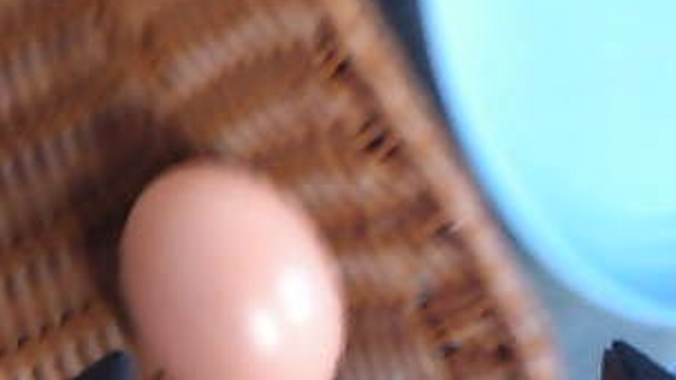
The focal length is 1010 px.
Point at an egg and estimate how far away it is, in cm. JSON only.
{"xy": [230, 281], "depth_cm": 20.9}
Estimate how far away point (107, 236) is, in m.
0.237
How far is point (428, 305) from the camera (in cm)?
23.5
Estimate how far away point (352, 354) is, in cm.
24.6
